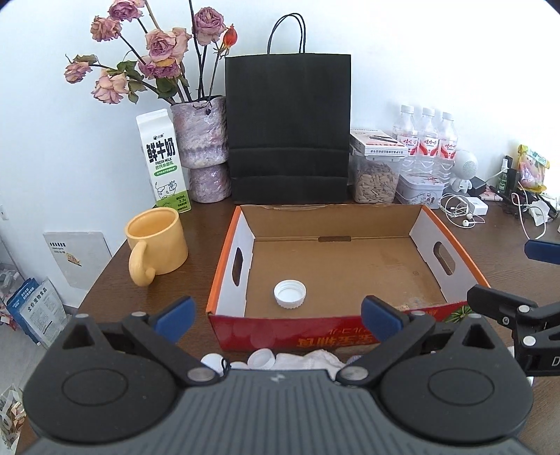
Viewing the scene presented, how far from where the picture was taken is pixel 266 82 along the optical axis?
45.2 cm

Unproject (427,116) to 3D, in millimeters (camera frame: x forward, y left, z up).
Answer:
(521, -367, 291)

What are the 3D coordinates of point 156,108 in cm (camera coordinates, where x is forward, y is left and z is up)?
(57.0, 31.6, 32.6)

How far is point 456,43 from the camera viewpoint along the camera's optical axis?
1.380 ft

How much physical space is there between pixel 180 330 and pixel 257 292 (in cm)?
24.4

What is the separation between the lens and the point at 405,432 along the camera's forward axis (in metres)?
0.038

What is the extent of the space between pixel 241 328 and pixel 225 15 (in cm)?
63.9

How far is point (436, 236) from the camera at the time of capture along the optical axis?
1.191 ft

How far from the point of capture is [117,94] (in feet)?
1.210

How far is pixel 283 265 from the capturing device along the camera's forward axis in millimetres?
401

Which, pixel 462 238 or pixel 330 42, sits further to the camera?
pixel 330 42

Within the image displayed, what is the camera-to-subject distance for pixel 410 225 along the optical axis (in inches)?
17.08

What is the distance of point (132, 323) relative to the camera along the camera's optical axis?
0.080m

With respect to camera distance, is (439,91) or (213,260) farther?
(439,91)

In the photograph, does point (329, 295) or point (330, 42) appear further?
point (330, 42)

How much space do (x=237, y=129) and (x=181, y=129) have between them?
0.119 m

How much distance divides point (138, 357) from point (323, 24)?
0.660 meters
